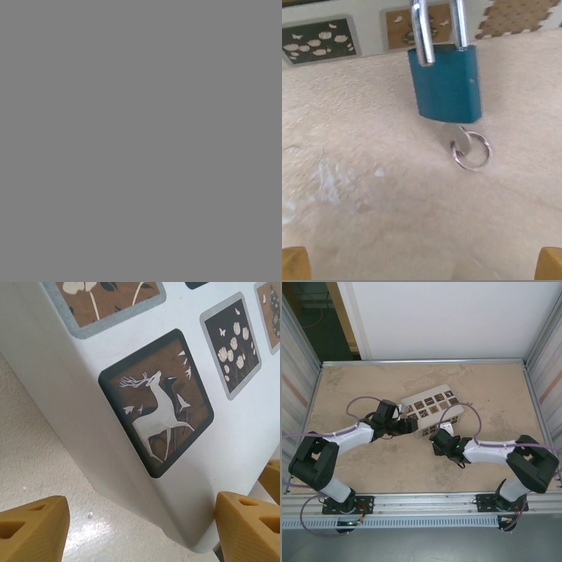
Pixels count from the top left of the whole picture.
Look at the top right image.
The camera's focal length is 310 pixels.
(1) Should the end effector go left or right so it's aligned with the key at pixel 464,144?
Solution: right
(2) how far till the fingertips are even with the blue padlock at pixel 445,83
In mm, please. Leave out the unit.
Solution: 32
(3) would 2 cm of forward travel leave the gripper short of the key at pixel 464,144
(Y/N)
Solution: Y
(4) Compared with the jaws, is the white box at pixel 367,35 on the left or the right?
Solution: left
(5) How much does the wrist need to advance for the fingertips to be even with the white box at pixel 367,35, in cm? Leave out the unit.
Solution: 5.1
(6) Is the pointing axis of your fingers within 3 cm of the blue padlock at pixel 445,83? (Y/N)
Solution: N
